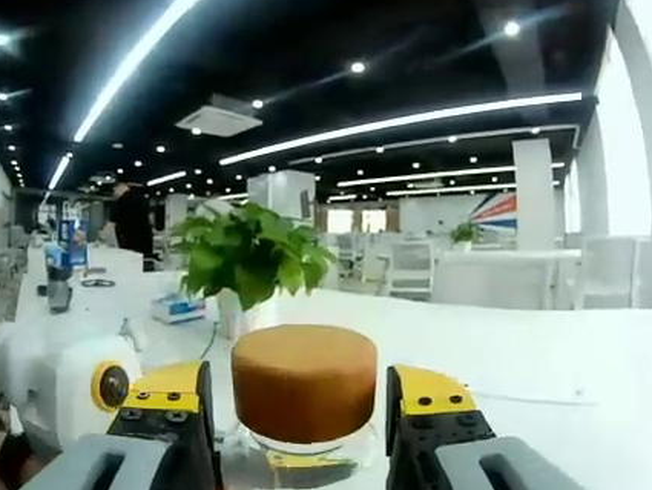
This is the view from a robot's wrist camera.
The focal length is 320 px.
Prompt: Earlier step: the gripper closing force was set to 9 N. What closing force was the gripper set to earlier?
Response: The gripper closing force was set to 9 N.

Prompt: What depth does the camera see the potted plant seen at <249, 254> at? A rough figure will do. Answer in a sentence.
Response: The depth is 0.6 metres.

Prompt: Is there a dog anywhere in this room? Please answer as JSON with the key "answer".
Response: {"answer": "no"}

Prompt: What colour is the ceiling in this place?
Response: Black

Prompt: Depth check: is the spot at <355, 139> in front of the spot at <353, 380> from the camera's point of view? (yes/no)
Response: No

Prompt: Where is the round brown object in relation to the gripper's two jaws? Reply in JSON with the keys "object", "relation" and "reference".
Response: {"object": "round brown object", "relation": "between", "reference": "gripper jaws"}

